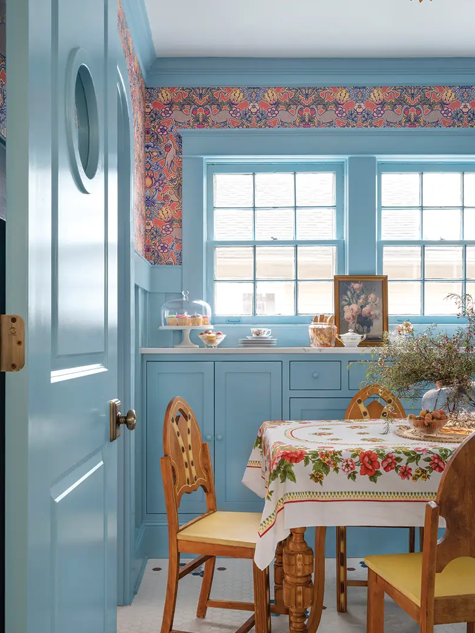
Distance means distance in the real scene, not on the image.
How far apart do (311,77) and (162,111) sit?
3.30 feet

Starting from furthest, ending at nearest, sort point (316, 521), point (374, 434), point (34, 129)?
point (374, 434) > point (316, 521) > point (34, 129)

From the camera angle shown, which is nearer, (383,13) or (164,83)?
(383,13)

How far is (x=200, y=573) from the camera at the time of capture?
132 inches

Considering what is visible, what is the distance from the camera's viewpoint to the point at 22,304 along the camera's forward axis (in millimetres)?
1019

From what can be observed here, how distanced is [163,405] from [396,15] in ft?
8.42

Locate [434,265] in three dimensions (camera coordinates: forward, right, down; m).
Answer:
(4.44, 1.38, -0.35)

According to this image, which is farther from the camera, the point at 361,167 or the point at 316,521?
the point at 361,167

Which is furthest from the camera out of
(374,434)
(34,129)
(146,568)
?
(146,568)

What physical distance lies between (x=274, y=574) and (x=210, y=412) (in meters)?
1.11

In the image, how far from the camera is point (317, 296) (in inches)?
174

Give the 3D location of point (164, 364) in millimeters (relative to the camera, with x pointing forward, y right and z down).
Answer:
(3696, -426, 282)

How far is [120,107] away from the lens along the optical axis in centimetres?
313

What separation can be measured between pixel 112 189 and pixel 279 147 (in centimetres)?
272

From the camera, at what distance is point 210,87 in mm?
4238

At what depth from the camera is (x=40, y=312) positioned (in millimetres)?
1093

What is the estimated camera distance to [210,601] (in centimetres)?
265

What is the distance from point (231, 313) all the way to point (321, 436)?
77.0 inches

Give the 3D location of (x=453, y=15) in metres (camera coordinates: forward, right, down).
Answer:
(3.57, 1.21, -1.68)

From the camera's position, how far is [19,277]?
3.35ft

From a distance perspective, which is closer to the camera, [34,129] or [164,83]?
[34,129]

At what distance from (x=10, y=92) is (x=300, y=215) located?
138 inches

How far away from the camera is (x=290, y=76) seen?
4217mm
